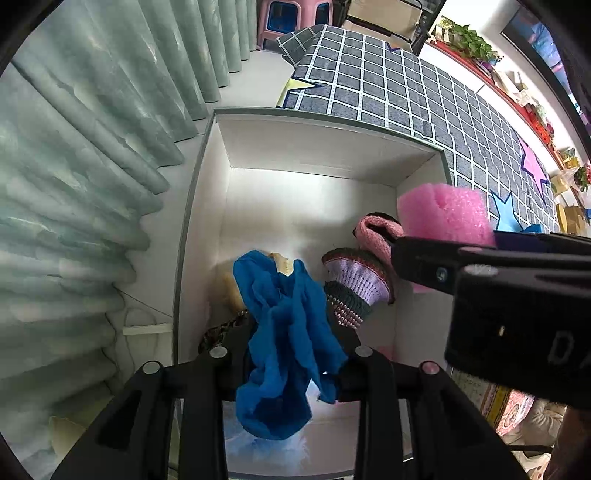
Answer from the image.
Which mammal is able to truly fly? The bat.
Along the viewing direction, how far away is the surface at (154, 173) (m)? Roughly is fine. ~0.66 m
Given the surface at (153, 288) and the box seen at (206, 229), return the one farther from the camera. the surface at (153, 288)
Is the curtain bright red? No, it's pale grey-green.
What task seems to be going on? Moving a cloth into or out of a bin.
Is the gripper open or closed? Closed on a blue cloth.
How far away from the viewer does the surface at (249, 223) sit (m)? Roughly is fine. ~0.23 m
